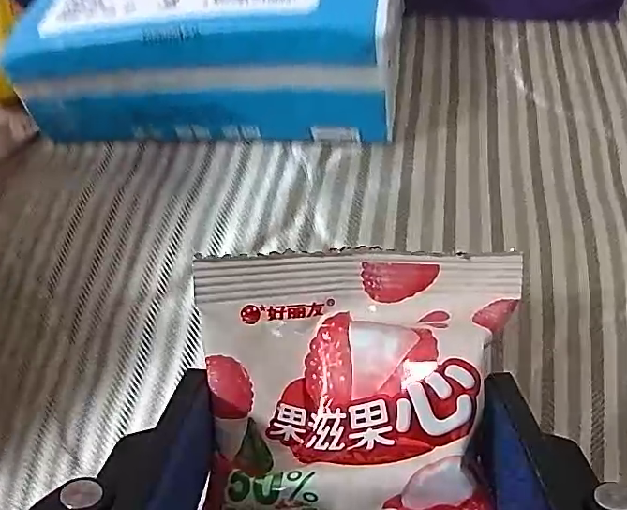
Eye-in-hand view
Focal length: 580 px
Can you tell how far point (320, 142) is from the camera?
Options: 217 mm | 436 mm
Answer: 217 mm
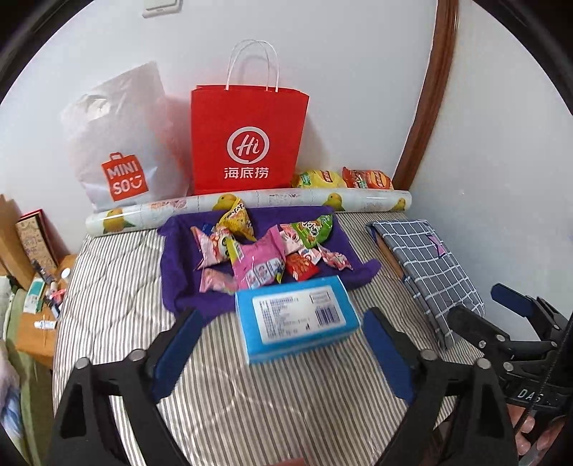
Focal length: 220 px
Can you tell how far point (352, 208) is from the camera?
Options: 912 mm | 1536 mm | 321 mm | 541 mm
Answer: 541 mm
